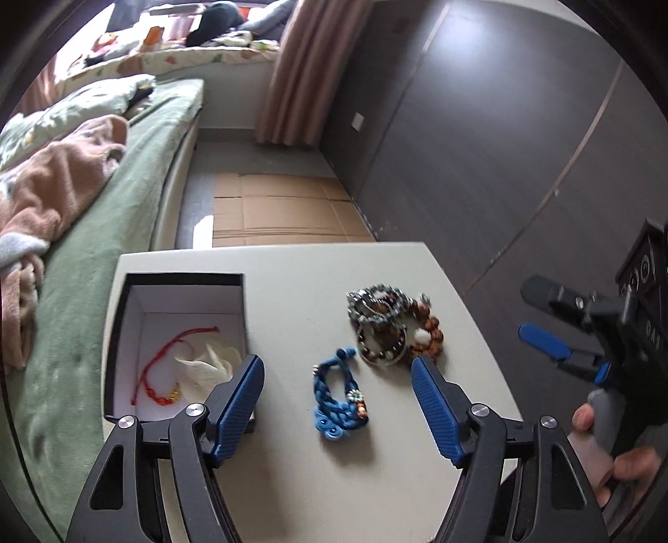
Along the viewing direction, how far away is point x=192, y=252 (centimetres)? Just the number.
25.7
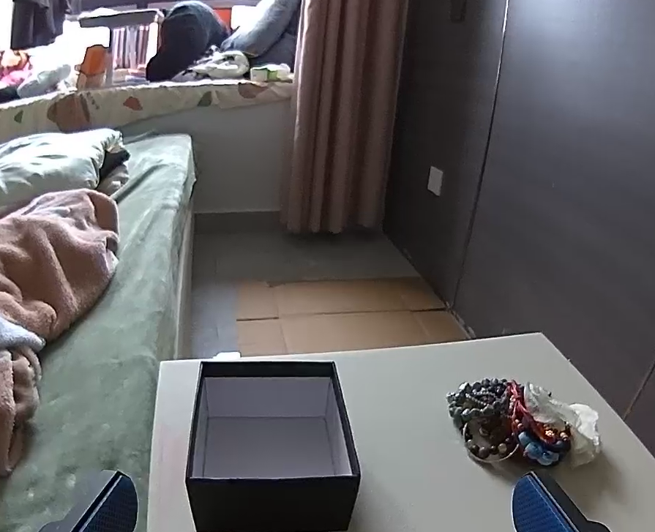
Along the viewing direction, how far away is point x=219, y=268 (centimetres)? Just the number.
159.1
